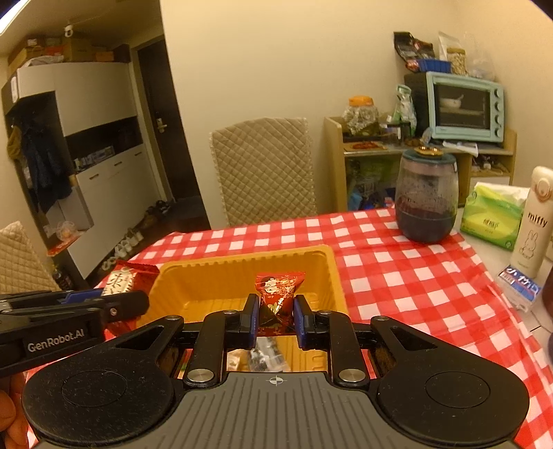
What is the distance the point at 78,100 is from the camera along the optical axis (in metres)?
1.594

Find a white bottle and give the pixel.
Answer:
[534, 221]

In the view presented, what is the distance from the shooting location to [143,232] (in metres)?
2.537

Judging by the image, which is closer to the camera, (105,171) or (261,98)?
(261,98)

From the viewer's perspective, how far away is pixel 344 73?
106.2 centimetres

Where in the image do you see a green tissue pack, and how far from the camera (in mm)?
[493, 216], 377 mm

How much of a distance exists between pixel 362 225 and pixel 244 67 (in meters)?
1.059

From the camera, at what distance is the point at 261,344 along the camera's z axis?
0.949 feet

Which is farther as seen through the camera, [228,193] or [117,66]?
[117,66]

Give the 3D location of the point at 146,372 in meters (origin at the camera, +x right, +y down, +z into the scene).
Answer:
(-0.033, 0.034, 0.054)

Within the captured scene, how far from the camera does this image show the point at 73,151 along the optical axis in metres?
1.726

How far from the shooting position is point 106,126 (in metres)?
2.099

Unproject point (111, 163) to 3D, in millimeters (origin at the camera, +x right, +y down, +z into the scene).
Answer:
(-1656, -758, 2149)

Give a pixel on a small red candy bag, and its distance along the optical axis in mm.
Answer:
(278, 295), 142 mm

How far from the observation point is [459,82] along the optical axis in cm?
73.9

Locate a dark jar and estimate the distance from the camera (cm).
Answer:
(427, 197), 38.5 cm

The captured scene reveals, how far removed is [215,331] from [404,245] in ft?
1.458

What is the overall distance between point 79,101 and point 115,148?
803mm

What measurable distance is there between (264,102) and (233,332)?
4.261ft

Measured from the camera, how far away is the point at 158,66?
2.374 metres

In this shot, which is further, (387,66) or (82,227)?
(82,227)

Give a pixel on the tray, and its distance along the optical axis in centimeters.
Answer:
[337, 287], 29.4 centimeters
